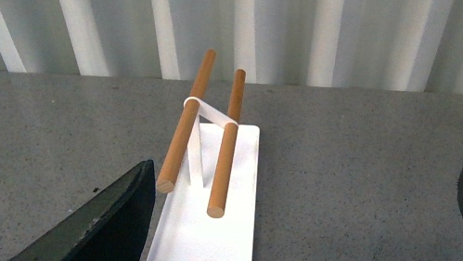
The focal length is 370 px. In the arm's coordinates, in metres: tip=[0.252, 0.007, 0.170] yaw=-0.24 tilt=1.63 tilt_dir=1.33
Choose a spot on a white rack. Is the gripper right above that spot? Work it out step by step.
White rack: pixel (205, 241)
Going straight down, the gripper lands: below the image
Error right in the image ≈ -0.071 m
Error up in the image ≈ 0.209 m
Image right, in the arm's axes = (cos(yaw), sin(yaw)) = (cos(-0.24), sin(-0.24)) = (0.971, -0.238)
Image up, in the arm's axes = (-sin(yaw), cos(yaw)) = (0.238, 0.971)
Move = error right × image right + error up × image up = -0.071 × (0.971, -0.238) + 0.209 × (0.238, 0.971) = (-0.019, 0.220) m
New position = tip + move = (0.252, 0.007) + (-0.019, 0.220) = (0.233, 0.227) m
Length of the move = √((-0.019)² + 0.220²) = 0.221 m
Lined up (within 0.02 m)? 0.221 ≥ 0.02, so no
